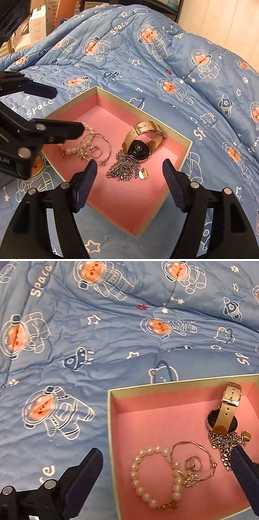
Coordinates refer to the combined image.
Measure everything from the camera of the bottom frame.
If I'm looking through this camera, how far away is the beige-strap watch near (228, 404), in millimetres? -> 154 mm
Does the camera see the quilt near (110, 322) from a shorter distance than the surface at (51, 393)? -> no
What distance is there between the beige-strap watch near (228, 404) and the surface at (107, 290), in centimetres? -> 31.5 cm
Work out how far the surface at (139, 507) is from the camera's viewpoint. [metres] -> 0.147 m
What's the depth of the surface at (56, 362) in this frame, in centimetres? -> 30.1 cm
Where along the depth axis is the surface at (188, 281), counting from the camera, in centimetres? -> 31.1 cm
